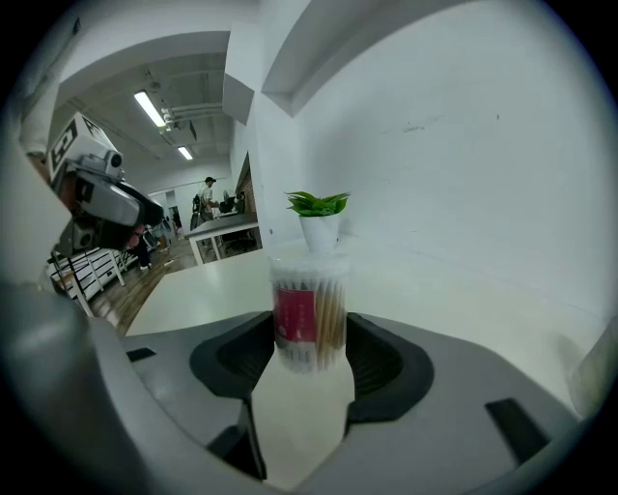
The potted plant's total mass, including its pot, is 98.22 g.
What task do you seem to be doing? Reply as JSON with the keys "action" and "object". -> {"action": "gripping", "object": "clear container of thin sticks with a red label"}
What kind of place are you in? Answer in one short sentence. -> I'm in a white-walled indoor workspace with tables and ceiling lights.
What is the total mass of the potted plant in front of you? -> 98.22 g
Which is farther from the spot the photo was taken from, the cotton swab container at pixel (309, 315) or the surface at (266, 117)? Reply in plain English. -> Farther: the surface at (266, 117)
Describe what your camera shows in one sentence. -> A gripper's dark fingers are around a clear container of thin sticks with a red label, with a small green plant in a white pot behind it on a white table and a person in the background of the room.
